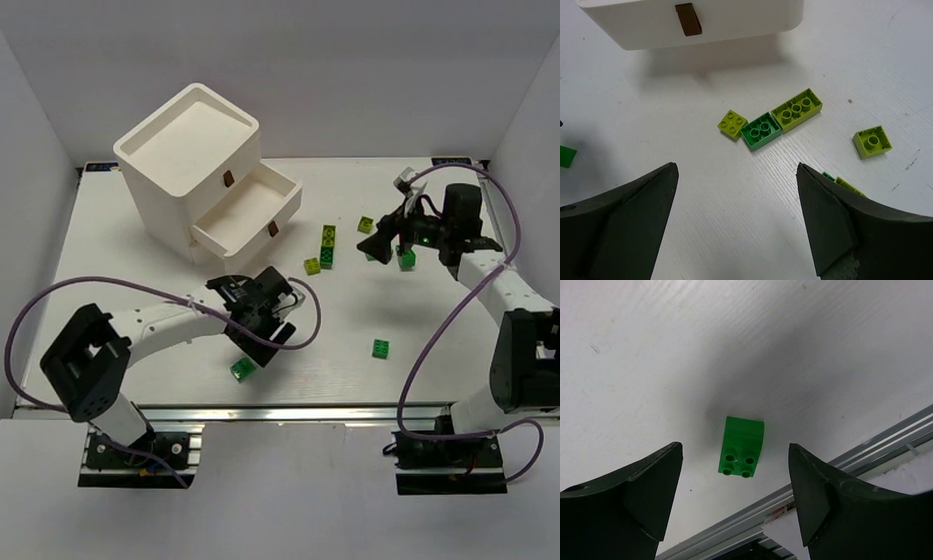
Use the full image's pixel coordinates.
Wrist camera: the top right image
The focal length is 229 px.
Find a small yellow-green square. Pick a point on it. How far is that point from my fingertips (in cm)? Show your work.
Where the fingertips would meet: at (736, 168), depth ≈ 14.9 cm
Small yellow-green square: at (732, 125), depth ≈ 32.2 cm
Ahead = object depth - fingertip depth = 32.2 - 14.9 = 17.3 cm
Right of the fingertips ≈ -1.3 cm
Down from the fingertips ≈ -4.2 cm
Straight-line distance = √(ahead² + right² + down²) = √(17.3² + (-1.3)² + (-4.2)²) = 17.8 cm
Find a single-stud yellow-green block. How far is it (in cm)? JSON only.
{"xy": [871, 142], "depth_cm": 29.1}
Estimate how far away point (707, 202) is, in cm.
31.1
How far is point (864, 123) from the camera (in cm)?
30.9
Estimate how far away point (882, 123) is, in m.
0.30
